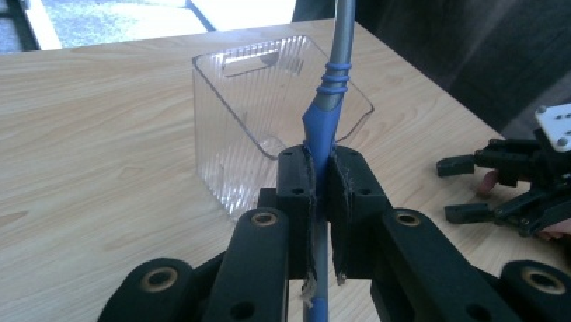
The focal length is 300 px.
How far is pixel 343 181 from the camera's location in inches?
3.35

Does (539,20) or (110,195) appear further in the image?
(539,20)

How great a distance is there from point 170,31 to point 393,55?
4.065ft

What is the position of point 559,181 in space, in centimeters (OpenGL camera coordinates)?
(25.5, -1.9, -27.9)

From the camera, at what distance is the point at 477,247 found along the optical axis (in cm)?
31.2

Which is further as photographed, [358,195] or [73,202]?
[73,202]

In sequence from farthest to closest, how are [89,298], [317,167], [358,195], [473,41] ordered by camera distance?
[473,41] → [89,298] → [317,167] → [358,195]

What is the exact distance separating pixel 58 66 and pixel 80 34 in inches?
47.38

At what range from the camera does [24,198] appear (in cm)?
22.4

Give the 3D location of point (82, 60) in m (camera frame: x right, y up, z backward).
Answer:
(-0.221, 0.109, -0.329)

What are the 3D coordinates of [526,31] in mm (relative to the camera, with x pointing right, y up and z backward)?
(866, 466, -1077)

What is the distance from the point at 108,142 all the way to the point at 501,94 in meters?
1.409

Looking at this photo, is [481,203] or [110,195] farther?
[481,203]

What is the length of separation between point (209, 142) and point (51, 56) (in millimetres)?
237

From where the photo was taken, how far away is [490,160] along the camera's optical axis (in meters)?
0.333

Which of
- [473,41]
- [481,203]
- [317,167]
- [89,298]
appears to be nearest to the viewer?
[317,167]

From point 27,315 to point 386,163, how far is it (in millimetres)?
337

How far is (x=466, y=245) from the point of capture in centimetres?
31.0

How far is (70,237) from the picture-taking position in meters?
0.215

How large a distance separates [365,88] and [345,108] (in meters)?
0.227

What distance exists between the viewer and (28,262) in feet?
0.653

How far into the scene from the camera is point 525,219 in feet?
0.916

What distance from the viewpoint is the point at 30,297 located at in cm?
18.8
